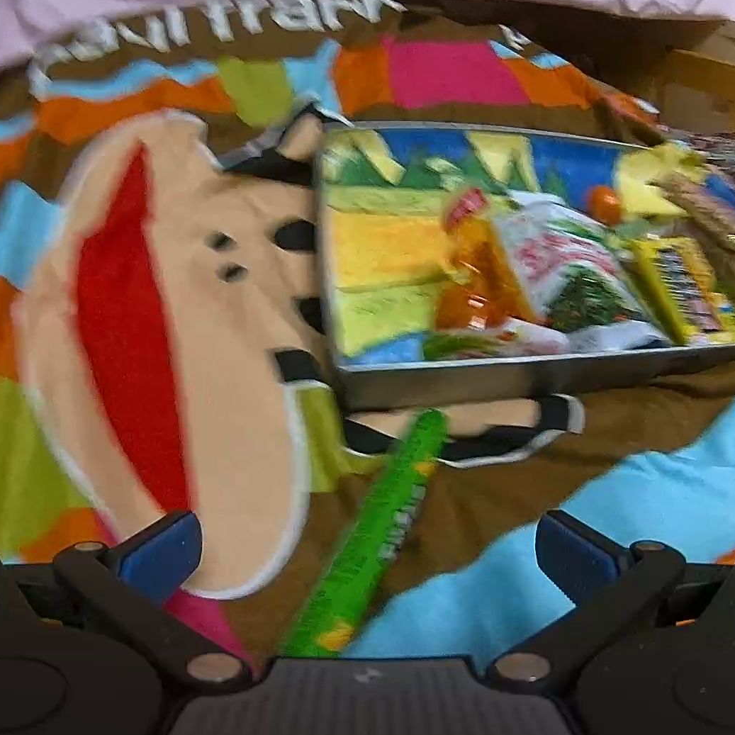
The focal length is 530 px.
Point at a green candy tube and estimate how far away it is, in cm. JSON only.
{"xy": [336, 607], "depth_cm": 15.7}
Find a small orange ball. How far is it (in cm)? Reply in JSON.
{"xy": [604, 207], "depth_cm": 34.7}
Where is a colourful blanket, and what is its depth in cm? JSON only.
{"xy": [83, 344], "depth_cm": 22.9}
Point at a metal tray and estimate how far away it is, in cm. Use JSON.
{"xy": [391, 385], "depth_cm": 23.9}
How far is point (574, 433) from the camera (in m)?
0.23
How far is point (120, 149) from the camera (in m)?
0.31
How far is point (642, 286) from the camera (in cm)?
31.3
